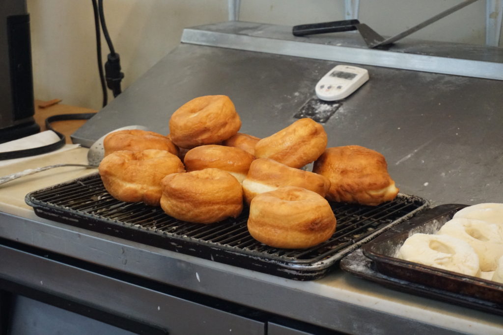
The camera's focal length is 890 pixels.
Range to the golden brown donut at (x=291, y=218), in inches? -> 38.0 inches
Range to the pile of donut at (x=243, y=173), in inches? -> 43.8 inches
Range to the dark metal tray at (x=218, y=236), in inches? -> 39.9 inches
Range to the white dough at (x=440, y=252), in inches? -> 36.3 inches
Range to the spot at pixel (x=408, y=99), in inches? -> 54.4 inches
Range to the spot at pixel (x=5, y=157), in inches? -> 54.8 inches
